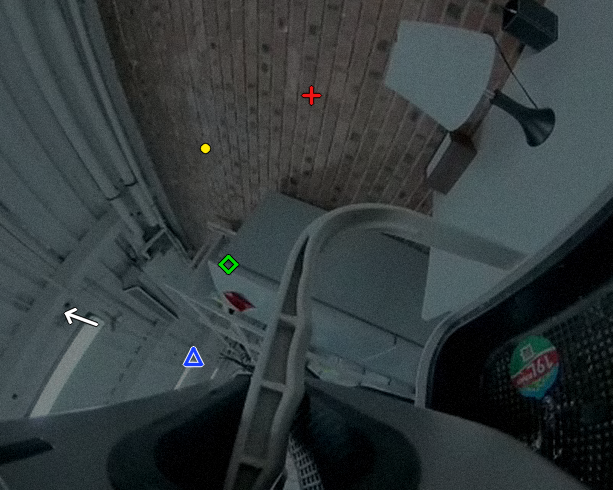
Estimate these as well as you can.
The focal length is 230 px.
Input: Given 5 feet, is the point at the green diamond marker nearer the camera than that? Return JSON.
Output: {"value": true}
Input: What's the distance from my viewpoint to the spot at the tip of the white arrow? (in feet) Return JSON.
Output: {"value_ft": 4.3}
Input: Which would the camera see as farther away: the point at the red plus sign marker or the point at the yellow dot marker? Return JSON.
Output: {"value": "point at the yellow dot marker"}
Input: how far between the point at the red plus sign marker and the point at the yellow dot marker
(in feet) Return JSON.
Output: {"value_ft": 2.4}
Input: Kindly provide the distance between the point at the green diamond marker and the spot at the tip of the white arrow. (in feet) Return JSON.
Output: {"value_ft": 6.1}
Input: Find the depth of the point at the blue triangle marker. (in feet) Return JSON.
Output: {"value_ft": 12.1}
